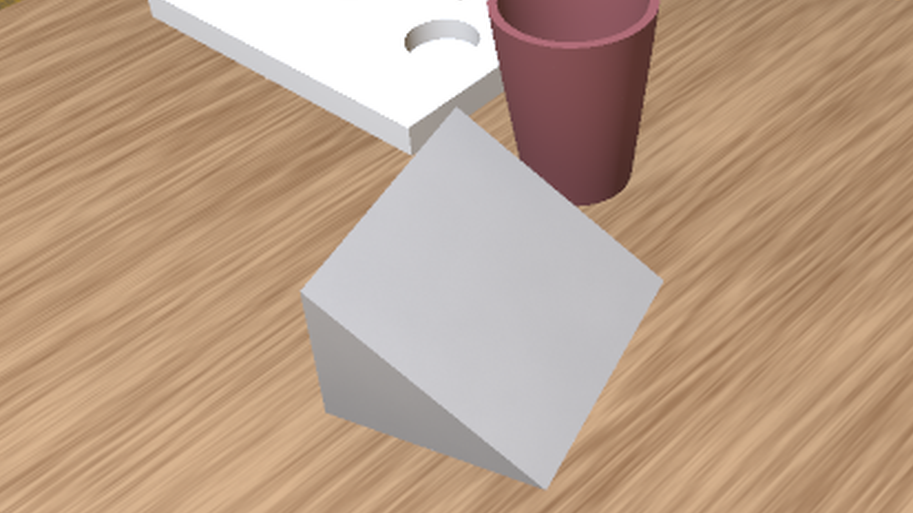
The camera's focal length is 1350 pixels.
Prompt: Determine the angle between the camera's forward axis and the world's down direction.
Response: about 47°

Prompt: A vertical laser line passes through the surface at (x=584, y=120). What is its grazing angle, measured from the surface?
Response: about 7°

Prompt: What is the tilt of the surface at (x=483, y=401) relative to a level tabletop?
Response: about 35°

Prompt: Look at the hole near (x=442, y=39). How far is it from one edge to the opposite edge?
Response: about 1.0 inches

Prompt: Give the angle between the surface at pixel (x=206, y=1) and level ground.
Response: about 0°

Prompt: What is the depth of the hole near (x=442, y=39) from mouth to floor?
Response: about 0.3 inches

